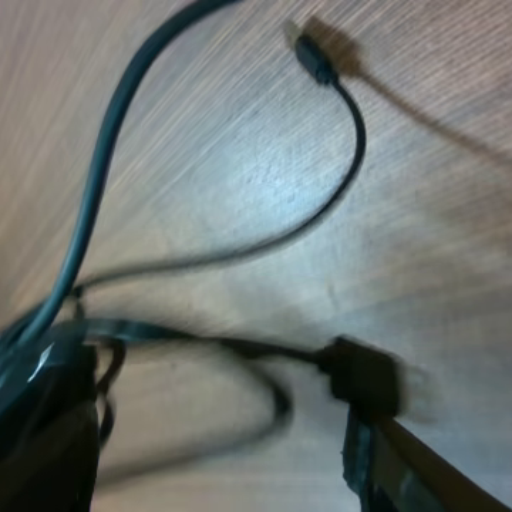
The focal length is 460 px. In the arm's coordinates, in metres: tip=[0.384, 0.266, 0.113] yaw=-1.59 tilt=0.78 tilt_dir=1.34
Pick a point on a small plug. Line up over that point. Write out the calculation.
Small plug: pixel (313, 59)
Spot straight below the gripper: (446, 282)
Offset right in the image ≈ -0.064 m
Offset up in the image ≈ 0.086 m
Image right, in the arm's axes = (cos(yaw), sin(yaw)) = (cos(-1.59), sin(-1.59)) = (-0.019, -1.000)
Image up, in the arm's axes = (-sin(yaw), cos(yaw)) = (1.000, -0.019)
Move = offset right × image right + offset up × image up = -0.064 × (-0.019, -1.000) + 0.086 × (1.000, -0.019) = (0.087, 0.062) m
Goal = tip + move = (0.384, 0.266) + (0.087, 0.062) = (0.471, 0.328) m
Distance to move = √(0.087² + 0.062²) = 0.107 m
Lined up already (within 0.02 m)? 0.107 ≥ 0.02, so no
